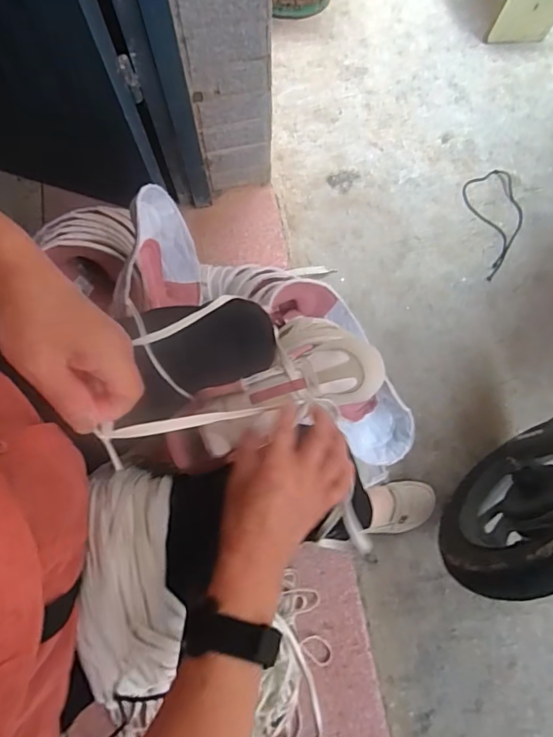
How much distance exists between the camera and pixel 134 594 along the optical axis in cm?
40.4

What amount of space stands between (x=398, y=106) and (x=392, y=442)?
94.6cm

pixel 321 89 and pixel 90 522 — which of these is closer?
pixel 90 522

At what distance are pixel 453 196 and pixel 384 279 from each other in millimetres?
313

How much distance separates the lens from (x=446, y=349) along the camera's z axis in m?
0.989

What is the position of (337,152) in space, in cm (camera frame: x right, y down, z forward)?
(14.4, -51.0, 108.6)

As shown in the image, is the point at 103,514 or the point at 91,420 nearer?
the point at 91,420

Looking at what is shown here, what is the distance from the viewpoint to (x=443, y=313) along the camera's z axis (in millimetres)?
1026

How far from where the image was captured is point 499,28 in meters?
1.273

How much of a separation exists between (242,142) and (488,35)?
0.944m

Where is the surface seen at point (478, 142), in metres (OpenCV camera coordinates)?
(0.524, -0.588, 1.180)

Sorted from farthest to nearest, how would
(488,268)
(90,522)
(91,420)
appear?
(488,268), (90,522), (91,420)

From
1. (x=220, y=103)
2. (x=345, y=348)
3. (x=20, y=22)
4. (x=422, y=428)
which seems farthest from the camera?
(x=422, y=428)

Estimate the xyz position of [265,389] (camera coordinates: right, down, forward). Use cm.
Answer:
(-1.0, 1.9, 46.8)

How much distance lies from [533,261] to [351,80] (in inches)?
25.27

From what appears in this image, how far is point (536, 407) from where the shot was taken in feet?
3.366

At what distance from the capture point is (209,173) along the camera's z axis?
948 mm

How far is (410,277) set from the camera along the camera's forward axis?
103.7 centimetres

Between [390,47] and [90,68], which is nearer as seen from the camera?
[90,68]

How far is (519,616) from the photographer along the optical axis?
0.908 metres

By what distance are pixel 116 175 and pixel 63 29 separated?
10.62 inches

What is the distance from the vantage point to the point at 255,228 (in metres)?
0.985

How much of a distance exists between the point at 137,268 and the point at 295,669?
2.168 feet
